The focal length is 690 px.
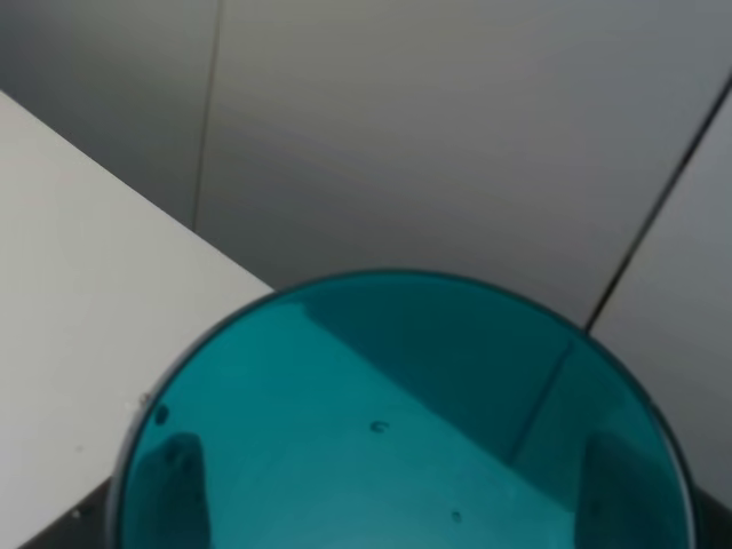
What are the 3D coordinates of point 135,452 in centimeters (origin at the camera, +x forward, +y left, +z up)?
(9.7, 3.2, -2.4)

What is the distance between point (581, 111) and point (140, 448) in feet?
1.301

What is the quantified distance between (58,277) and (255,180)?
8.94 inches

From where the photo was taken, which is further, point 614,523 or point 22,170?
point 22,170

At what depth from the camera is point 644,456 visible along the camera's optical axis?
10.2cm

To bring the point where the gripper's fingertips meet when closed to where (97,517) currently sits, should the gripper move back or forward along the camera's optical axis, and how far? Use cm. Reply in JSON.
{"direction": "back", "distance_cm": 3.2}

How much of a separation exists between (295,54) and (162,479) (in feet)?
1.566

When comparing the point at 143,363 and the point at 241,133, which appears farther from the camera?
the point at 241,133

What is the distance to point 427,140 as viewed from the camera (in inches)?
19.86

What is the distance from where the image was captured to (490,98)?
46.5 centimetres

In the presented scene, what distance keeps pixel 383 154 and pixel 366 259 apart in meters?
0.097

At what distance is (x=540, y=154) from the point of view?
0.463 metres

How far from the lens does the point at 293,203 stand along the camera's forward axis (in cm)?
60.3

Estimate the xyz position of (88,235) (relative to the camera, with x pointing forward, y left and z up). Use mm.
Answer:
(458, 183, 27)

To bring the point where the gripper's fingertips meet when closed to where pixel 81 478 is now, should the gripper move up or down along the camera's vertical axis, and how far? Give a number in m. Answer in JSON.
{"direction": "down", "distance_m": 0.065}

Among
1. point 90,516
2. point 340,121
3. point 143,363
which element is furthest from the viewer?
point 340,121

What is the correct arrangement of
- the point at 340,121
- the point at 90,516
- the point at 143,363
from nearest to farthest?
the point at 90,516 < the point at 143,363 < the point at 340,121

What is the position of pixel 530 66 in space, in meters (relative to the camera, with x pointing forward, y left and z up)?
(0.442, -0.102, 0.132)

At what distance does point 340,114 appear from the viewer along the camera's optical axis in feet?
1.759

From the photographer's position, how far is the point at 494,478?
12.8 centimetres

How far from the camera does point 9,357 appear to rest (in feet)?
1.214

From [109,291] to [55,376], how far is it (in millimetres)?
71

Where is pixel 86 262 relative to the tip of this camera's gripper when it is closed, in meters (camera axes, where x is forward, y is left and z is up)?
(0.318, 0.178, 0.038)

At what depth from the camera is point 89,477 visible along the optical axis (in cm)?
33.2

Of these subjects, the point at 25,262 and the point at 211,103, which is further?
the point at 211,103

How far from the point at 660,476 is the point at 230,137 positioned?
0.554 m

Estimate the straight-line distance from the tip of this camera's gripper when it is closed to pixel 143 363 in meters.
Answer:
0.298
